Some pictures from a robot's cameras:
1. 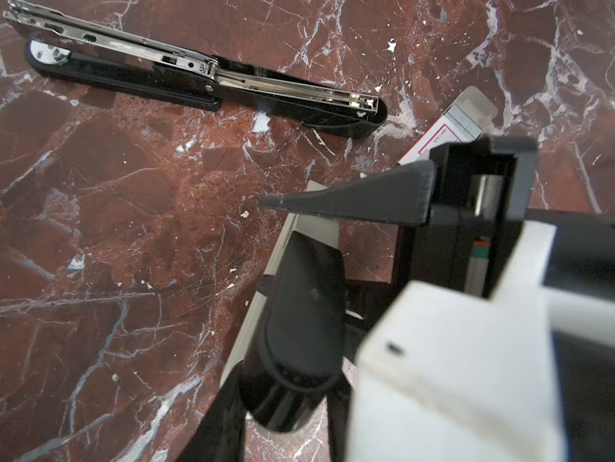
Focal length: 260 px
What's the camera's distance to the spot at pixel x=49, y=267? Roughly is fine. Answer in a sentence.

The camera is 169 millimeters from the spot at pixel x=49, y=267.

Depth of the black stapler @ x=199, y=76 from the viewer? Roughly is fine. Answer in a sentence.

The black stapler @ x=199, y=76 sits about 190 millimeters away.

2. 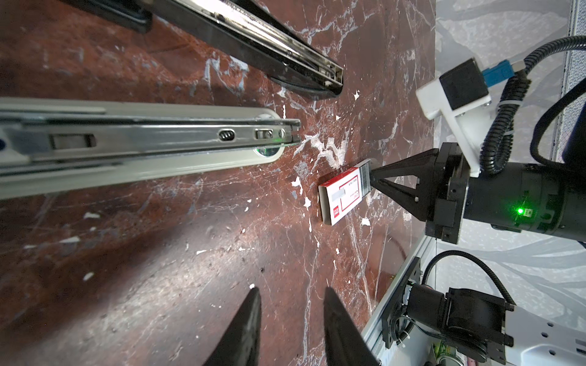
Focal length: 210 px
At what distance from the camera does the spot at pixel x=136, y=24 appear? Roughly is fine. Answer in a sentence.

It's about 96 millimeters away.

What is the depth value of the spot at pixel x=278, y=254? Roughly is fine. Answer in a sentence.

That's 175 millimeters.

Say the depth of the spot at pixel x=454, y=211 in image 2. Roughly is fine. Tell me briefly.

About 190 millimeters from the camera.

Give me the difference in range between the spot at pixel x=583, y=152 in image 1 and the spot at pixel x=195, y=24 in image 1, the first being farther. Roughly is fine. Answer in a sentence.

The spot at pixel x=583, y=152 in image 1 is farther by 66 millimeters.

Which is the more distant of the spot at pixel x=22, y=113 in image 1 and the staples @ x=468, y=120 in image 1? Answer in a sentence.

I'd go with the staples @ x=468, y=120 in image 1.

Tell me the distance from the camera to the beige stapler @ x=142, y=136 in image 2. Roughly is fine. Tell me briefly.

Roughly 83 millimeters from the viewpoint.

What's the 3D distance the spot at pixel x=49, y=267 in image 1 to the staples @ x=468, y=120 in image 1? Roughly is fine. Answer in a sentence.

It's about 366 millimeters.

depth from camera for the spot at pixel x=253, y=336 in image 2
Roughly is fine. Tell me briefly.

Close to 78 millimeters.

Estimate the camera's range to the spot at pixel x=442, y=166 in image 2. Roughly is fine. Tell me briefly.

Roughly 207 millimeters from the viewpoint.

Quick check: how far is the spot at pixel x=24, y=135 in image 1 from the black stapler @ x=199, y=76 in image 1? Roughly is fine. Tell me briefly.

Straight line: 141 millimeters.

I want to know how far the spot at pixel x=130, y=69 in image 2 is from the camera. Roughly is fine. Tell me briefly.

About 99 millimeters from the camera.

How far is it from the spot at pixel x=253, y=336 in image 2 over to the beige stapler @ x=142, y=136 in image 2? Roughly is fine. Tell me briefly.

85 millimeters or so.

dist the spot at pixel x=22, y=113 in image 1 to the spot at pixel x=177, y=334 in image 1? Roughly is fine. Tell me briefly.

About 201 millimeters.

